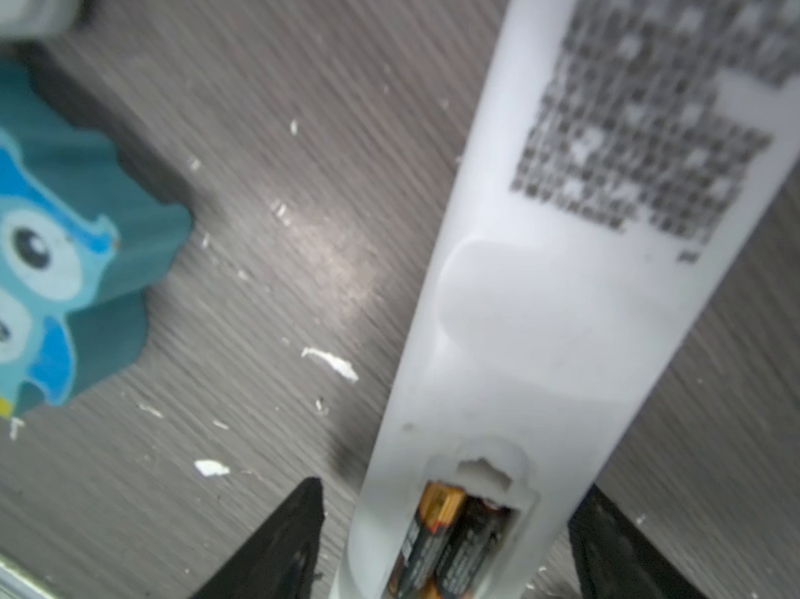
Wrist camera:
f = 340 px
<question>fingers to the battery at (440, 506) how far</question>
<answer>About 0.8 in</answer>
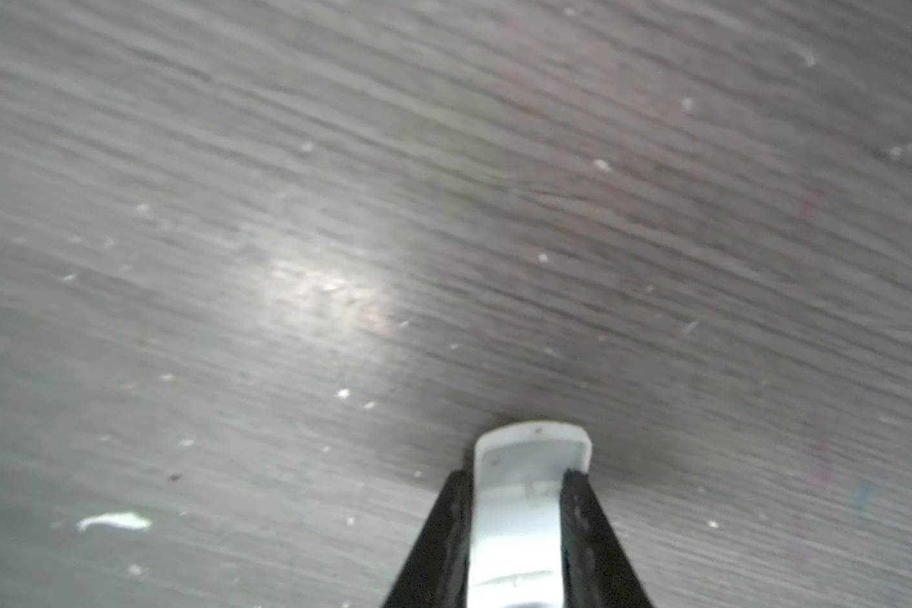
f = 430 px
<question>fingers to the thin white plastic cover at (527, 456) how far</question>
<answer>About 0.3 in</answer>
